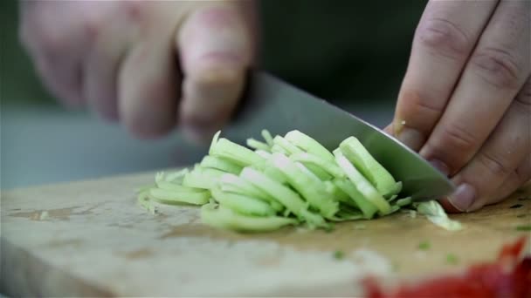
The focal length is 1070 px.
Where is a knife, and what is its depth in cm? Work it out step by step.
Pixel: (330, 132)
Endpoints: (244, 94), (454, 186)
Apparent size = √((454 - 244)² + (186 - 94)²) = 229 px
Physical size ≈ 9.5 cm
Distance from the camera = focal length × physical size / apparent size = 1070 × 9.5 / 229 = 44.4 cm
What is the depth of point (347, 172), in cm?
38.9
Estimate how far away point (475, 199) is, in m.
0.399
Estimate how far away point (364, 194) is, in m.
0.379
